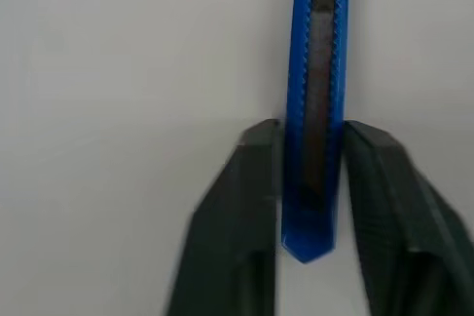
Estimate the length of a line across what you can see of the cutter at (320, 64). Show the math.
True size: about 1.4 cm
Endpoints: (290, 62), (346, 66)
Size in pixels = sqrt((346 - 290)^2 + (66 - 62)^2) = 56 px
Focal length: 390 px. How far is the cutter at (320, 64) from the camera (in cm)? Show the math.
Depth = focal length * true size / size in pixels = 390 * 1.4 / 56 = 9.8 cm
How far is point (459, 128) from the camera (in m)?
0.104
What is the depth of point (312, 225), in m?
0.093
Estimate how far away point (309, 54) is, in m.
0.098
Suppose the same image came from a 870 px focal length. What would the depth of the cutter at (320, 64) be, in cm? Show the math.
Depth = focal length * true size / size in pixels = 870 * 1.4 / 56 = 21.8 cm
